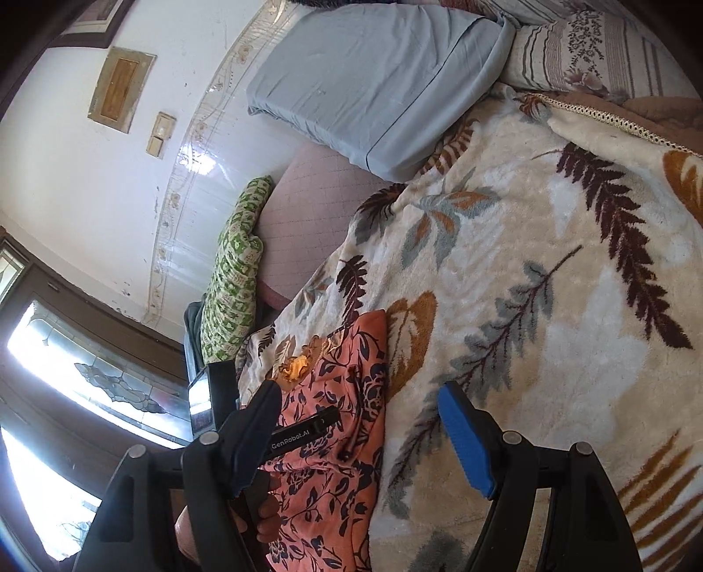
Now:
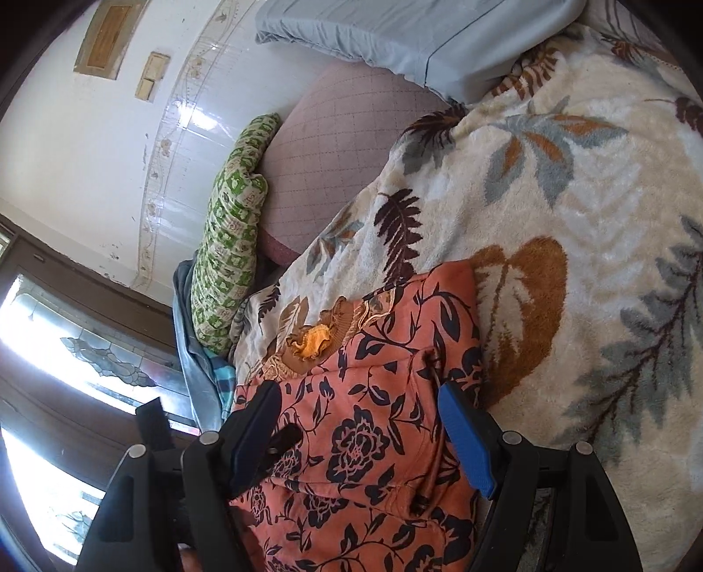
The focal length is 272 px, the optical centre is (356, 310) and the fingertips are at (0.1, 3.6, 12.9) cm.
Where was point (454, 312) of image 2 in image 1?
[366, 343]
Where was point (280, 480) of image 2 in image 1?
[270, 467]
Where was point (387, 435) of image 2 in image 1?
[334, 421]
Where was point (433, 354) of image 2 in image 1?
[355, 368]
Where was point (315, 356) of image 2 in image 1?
[297, 378]
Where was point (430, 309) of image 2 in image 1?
[356, 342]
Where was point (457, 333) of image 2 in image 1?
[367, 355]
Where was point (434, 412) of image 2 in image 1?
[356, 403]
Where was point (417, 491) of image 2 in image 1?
[343, 447]
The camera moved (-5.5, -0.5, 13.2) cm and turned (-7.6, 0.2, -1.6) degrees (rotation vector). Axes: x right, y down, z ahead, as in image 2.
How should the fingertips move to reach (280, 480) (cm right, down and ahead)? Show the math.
Same point in image 1: (270, 467)
Lens distortion: significant, but it mostly cancels in the depth
Without the rotation = (270, 467) rotated by (7.6, -0.2, 1.6) degrees = (271, 420)
Parallax in y = 420 - 480 = -60 px
Pixels from centre = 420 - 310 = 110 px
Depth = (focal length * move down - pixels from centre * move ahead) / parallax = (272 * (-0.5) - 110 * 13.2) / (-60) = (-136 - 1452) / (-60) = -1588 / (-60) = 26.5 cm
Right of the camera ~ -9.0 cm
Down from the camera ~ 20.0 cm
From the fingertips = (right, down, depth) - fingertips = (-9.0, 20.0, 26.5) - (0.1, 3.6, 12.9) = (-9.1, 16.4, 13.6) cm
If I closed now, would that point be between the fingertips? no
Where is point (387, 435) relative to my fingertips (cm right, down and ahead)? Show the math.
Same point in image 1: (334, 421)
Lens distortion: too large to triangulate
Depth by eye ~ 18.8 cm
Right of the camera ~ 2.3 cm
Down from the camera ~ 9.4 cm
From the fingertips = (right, down, depth) - fingertips = (2.3, 9.4, 18.8) - (0.1, 3.6, 12.9) = (2.2, 5.8, 5.9) cm
If I closed now, would that point be between the fingertips? no
